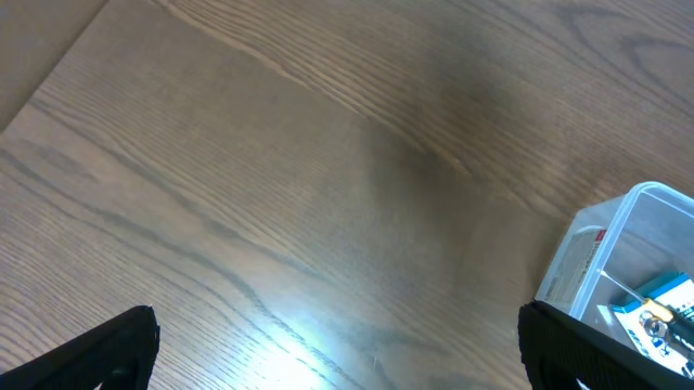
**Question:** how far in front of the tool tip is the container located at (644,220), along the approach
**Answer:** 26.9 cm

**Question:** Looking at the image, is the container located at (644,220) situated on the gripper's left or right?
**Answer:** right

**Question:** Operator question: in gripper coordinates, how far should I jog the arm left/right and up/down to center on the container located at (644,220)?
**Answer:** right by 33.0 cm and down by 12.5 cm

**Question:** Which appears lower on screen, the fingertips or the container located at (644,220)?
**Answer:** the fingertips

